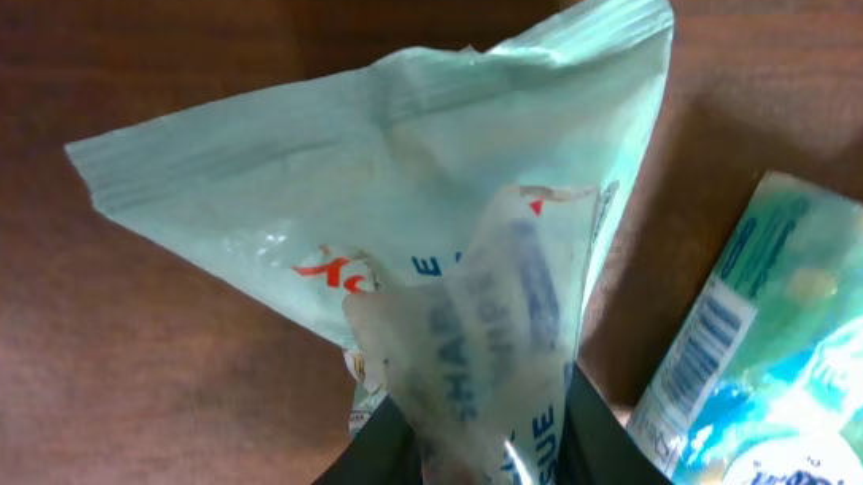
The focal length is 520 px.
displacement to the teal packet @ column 841, row 323, fingertip origin, gripper axes
right 2.6in, up 0.3in, forward 0.2in

